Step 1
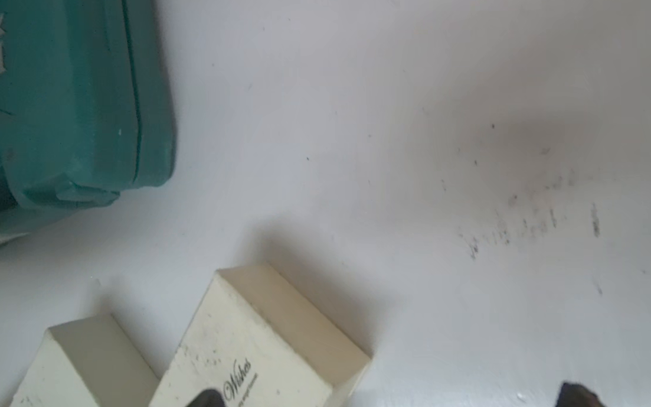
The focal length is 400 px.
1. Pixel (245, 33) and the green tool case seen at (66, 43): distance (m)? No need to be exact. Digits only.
0.09
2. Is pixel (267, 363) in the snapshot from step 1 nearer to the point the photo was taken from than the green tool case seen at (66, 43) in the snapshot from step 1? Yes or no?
yes
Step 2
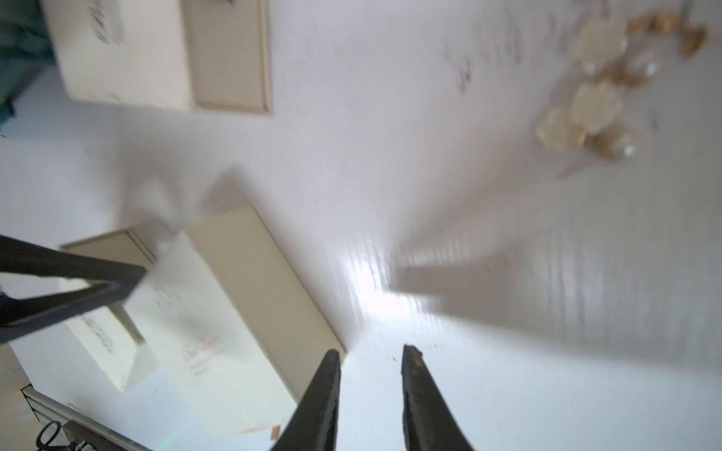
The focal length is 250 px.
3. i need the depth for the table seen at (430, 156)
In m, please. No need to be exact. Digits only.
0.09
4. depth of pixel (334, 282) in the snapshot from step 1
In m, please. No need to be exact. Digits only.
0.20
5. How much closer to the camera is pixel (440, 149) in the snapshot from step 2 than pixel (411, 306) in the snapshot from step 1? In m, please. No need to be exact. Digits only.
0.10
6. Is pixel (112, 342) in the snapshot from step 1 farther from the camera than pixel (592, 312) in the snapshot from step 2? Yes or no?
yes
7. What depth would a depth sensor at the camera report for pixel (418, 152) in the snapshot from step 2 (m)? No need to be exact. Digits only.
0.09
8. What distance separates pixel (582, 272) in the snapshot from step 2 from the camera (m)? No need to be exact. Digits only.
0.08
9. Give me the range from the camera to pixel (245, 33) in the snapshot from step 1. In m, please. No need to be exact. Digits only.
0.24
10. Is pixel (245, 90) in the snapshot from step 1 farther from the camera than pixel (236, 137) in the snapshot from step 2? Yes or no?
yes
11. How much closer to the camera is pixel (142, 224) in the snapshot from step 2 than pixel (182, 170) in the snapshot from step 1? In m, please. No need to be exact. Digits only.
0.09
